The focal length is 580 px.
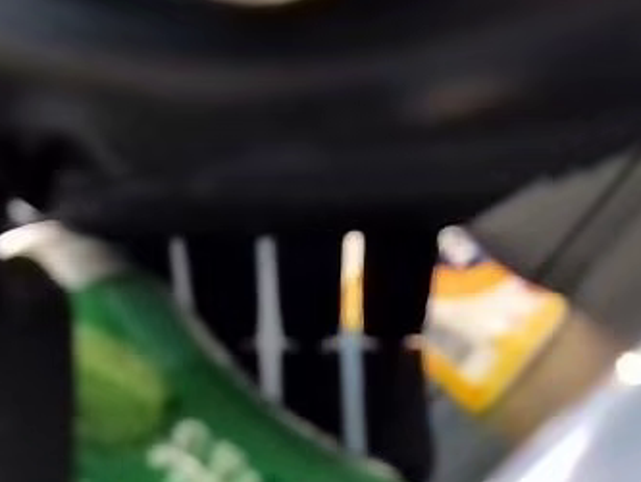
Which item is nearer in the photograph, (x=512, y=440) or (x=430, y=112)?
(x=430, y=112)

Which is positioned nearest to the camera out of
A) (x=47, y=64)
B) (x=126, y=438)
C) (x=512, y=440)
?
(x=47, y=64)

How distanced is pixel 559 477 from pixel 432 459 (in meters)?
0.024

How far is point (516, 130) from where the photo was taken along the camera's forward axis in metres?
0.060

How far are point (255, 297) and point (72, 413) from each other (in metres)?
0.042

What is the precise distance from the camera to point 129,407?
80mm

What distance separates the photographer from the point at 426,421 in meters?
0.110

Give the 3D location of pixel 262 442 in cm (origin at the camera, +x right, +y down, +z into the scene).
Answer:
(-0.9, 3.0, 8.2)

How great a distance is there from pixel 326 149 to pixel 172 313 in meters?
0.040

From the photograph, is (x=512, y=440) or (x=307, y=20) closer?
(x=307, y=20)

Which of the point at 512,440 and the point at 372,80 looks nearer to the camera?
the point at 372,80

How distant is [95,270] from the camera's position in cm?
8.4

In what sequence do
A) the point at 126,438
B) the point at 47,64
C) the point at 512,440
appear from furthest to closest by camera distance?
the point at 512,440 > the point at 126,438 > the point at 47,64

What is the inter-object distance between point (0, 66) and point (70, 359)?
33 millimetres

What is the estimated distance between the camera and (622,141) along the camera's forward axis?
0.208 ft

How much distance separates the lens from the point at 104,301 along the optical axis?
3.25 inches

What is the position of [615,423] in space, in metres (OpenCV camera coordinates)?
(0.055, 0.034, 0.106)

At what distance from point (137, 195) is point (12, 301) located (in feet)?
0.058

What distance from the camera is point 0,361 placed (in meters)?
0.061

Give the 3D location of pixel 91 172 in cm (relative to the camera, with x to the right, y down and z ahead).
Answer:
(-2.4, -0.7, 6.2)

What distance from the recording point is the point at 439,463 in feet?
0.478

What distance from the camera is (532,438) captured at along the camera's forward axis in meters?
0.113
